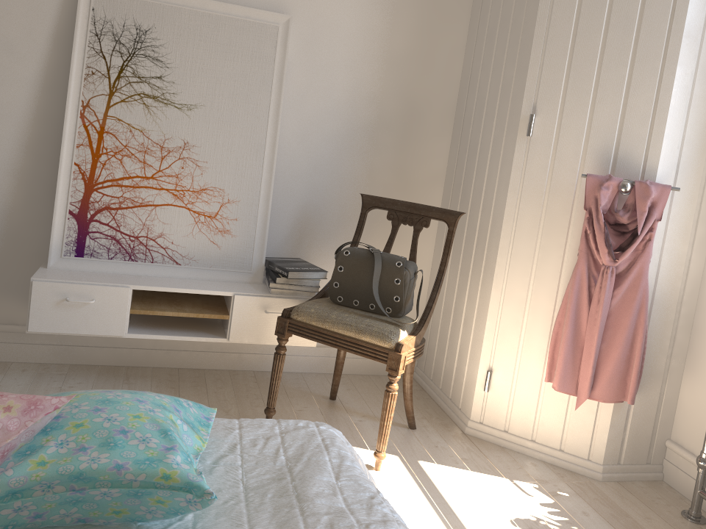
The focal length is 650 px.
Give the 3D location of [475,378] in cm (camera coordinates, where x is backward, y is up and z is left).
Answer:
(-270, -46, -50)

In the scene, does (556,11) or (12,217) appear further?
(12,217)

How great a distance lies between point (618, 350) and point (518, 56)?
1.19 meters

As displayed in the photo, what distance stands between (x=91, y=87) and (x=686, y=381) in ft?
8.41

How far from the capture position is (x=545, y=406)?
8.40 feet

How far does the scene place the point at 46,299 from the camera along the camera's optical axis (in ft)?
7.95

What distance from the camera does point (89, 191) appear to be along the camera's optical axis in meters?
2.58

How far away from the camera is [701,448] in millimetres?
2406

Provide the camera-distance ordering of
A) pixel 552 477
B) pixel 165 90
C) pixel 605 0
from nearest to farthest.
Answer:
pixel 605 0, pixel 552 477, pixel 165 90

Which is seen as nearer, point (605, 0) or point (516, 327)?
point (605, 0)

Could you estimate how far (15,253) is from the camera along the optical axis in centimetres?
267

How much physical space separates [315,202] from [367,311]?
722mm

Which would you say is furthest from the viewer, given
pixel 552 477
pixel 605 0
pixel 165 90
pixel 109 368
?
pixel 109 368

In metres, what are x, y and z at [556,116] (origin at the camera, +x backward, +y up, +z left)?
(-2.42, 0.56, -0.77)

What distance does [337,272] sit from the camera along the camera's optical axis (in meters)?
2.46

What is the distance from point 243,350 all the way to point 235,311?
44cm

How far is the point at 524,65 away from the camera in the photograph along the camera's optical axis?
248 centimetres

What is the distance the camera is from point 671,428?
8.32ft

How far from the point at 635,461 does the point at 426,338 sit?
1.04m

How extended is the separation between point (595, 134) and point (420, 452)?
1.35 m

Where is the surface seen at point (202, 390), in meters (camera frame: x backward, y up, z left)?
(-2.75, -0.52, 0.62)

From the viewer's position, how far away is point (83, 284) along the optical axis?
96.3 inches

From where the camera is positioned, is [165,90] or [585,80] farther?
[165,90]
